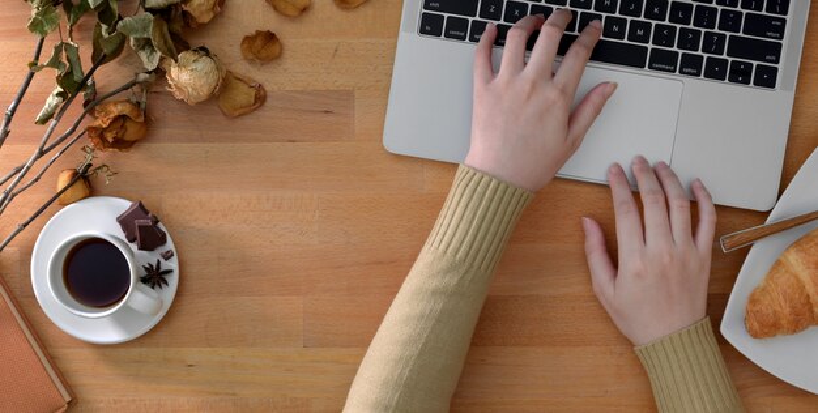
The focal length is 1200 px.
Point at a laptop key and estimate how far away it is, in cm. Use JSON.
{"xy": [754, 50], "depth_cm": 92.0}
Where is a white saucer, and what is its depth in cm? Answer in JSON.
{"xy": [106, 224], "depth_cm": 93.5}
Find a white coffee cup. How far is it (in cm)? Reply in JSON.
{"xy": [131, 297], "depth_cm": 88.7}
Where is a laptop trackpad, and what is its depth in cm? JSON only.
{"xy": [627, 123], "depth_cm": 92.9}
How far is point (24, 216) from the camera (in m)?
0.95
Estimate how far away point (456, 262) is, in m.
0.91
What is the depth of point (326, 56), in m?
0.95
